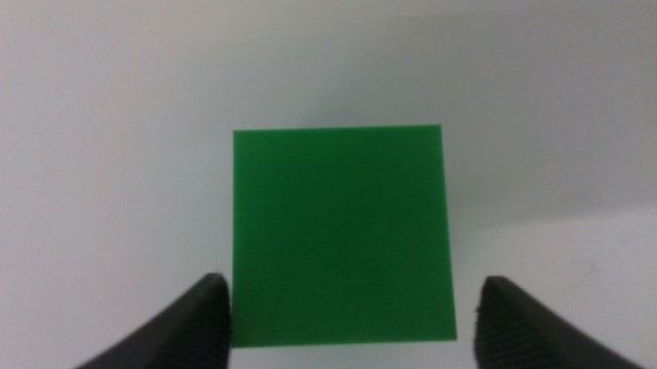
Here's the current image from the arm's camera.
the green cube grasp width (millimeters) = 49
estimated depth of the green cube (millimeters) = 107
